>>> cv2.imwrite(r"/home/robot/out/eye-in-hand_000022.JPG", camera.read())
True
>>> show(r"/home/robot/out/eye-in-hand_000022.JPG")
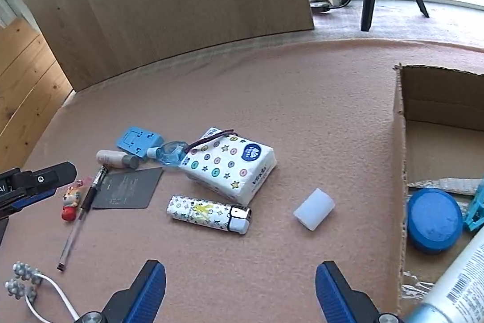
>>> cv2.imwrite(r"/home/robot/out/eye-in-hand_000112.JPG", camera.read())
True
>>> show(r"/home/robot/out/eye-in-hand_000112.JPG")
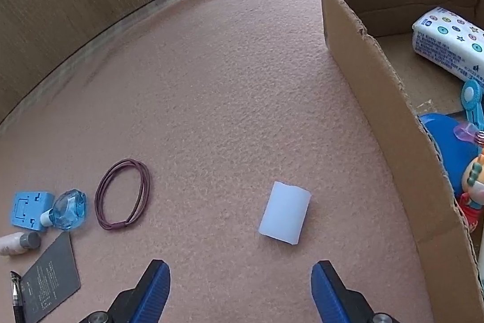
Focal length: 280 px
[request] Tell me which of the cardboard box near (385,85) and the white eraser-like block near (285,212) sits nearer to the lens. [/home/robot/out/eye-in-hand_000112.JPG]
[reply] The cardboard box
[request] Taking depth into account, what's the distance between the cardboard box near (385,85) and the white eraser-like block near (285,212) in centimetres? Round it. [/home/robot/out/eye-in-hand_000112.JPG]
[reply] 8 cm
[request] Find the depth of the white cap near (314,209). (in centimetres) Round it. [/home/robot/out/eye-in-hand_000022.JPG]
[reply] 21 cm
